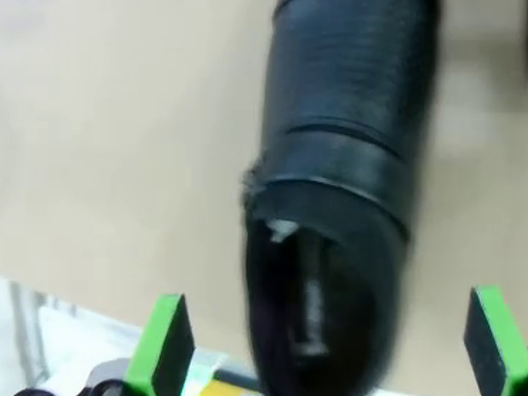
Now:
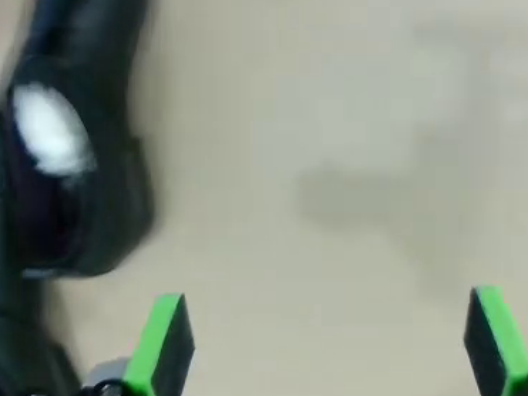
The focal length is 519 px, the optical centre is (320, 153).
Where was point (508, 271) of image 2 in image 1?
out of view
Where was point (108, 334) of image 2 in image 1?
[481, 239]
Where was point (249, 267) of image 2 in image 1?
out of view
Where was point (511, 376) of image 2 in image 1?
on the gripper
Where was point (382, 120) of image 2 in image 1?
out of view
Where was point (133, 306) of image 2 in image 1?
out of view
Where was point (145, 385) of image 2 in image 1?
on the gripper
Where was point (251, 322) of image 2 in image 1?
out of view
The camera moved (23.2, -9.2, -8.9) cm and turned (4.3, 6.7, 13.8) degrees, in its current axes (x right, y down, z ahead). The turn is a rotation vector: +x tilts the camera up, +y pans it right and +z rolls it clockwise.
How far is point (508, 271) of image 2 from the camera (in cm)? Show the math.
Match in image 1: out of view, so can't triangulate
Estimated depth ≈ 32.0 cm
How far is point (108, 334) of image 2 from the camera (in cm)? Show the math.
Match in image 1: (481, 239)
Lens distortion: too large to triangulate
Estimated depth ≈ 36.5 cm
